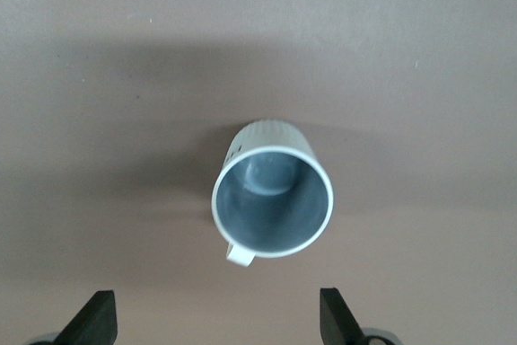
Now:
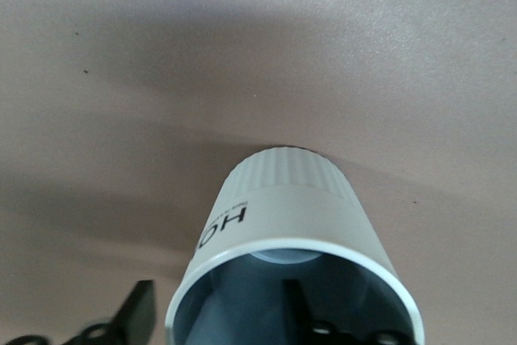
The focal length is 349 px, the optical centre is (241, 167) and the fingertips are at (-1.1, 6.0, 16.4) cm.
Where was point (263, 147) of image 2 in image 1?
[249, 122]
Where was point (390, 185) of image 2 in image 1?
[328, 132]
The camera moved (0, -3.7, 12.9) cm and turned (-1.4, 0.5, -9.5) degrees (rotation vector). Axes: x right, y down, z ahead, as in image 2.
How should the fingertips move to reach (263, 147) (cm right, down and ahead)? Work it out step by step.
In image 1: (249, 122)
Lens distortion: small
With the camera's turn undone = (249, 122) rotated by (1.4, -0.5, 9.5) degrees = (254, 115)
Disparity in y = 115 - 147 = -32 px
Pixels from centre = 115 - 167 = -52 px
Depth = (focal length * move down - pixels from centre * move ahead) / disparity = (349 * (-3.7) - (-52) * 12.9) / (-32) = (-1291.3 - (-670.8)) / (-32) = -620.5 / (-32) = 19.4 cm
Right of the camera = (x - centre x) * depth / focal length = (263 - 241) * 19.4 / 349 = 1.2 cm
Down from the camera = (y - centre y) * depth / focal length = (147 - 167) * 19.4 / 349 = -1.1 cm
From the fingertips = (right, down, depth) - fingertips = (1.2, -1.1, 19.4) - (-1.1, 6.0, 16.4) = (2.3, -7.1, 3.0) cm
Between the fingers? no
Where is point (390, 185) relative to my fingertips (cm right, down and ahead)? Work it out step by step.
In image 1: (328, 132)
Lens distortion: small
With the camera's turn undone = (328, 132) rotated by (1.4, -0.5, 9.5) degrees = (330, 138)
Disparity in x = 330 - 390 = -60 px
Pixels from centre = 330 - 241 = 89 px
Depth = (focal length * move right - pixels from centre * move ahead) / disparity = (349 * 0 - 89 * 12.9) / (-60) = (0 - 1148.1) / (-60) = -1148.1 / (-60) = 19.1 cm
Right of the camera = (x - centre x) * depth / focal length = (390 - 241) * 19.1 / 349 = 8.2 cm
Down from the camera = (y - centre y) * depth / focal length = (185 - 167) * 19.1 / 349 = 1.0 cm
From the fingertips = (right, down, depth) - fingertips = (8.2, 1.0, 19.1) - (-1.1, 6.0, 16.4) = (9.3, -5.0, 2.7) cm
Between the fingers? no
